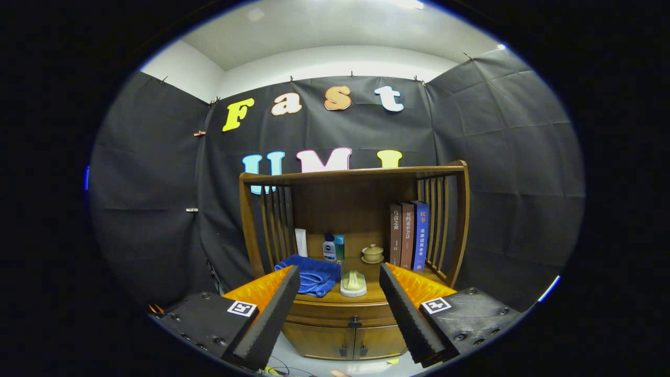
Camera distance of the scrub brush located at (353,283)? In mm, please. 417
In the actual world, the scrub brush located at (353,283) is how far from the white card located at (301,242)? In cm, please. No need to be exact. 32
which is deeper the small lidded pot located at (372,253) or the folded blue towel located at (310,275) small lidded pot
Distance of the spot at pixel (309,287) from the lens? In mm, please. 414
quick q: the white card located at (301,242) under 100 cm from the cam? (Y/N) Y
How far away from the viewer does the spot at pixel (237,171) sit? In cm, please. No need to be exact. 107
